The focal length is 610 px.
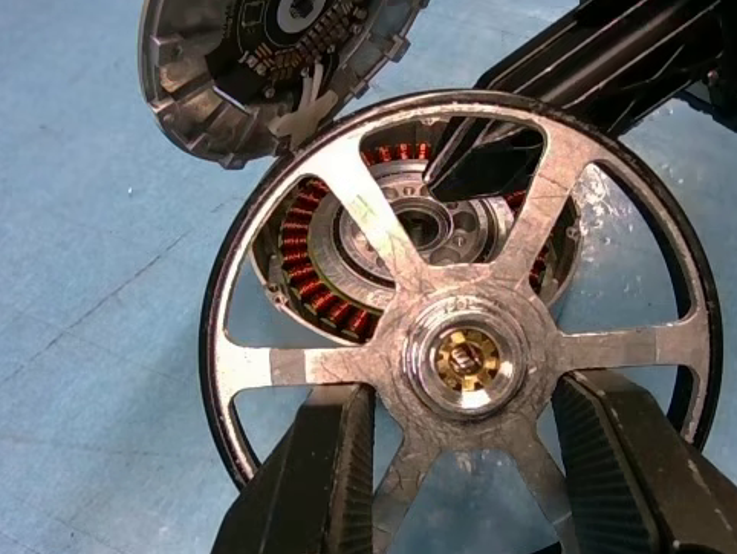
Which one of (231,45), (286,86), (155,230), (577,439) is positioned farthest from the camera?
(155,230)

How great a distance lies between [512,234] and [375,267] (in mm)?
57

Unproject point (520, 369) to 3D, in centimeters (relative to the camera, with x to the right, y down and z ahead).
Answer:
(2.3, 1.4, 8.7)

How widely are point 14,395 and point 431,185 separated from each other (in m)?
0.133

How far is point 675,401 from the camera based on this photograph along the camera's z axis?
0.096 metres

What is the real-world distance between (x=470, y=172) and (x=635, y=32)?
4.3cm

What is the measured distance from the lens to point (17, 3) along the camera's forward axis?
29.2 centimetres

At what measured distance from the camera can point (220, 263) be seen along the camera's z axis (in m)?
0.097

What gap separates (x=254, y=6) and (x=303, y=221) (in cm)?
4.5

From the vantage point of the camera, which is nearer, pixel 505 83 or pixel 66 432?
pixel 505 83

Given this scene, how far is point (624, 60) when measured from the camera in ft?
0.394

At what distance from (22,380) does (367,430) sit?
0.443ft

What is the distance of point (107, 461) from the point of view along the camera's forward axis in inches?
6.27

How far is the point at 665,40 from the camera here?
11.9 cm

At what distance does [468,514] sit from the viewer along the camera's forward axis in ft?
0.464

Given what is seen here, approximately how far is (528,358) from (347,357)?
27mm

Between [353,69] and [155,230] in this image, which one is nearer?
[353,69]

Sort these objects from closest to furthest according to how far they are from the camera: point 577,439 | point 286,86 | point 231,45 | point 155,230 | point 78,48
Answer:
point 577,439, point 231,45, point 286,86, point 155,230, point 78,48

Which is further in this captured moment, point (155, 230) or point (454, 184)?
point (155, 230)

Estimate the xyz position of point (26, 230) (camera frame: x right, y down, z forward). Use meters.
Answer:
(-0.116, -0.016, 0.210)

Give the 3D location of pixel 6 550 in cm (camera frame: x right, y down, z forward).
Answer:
(-8.8, 6.7, 14.7)

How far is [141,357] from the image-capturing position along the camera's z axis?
17.9 centimetres

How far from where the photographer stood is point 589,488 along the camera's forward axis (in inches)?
2.98
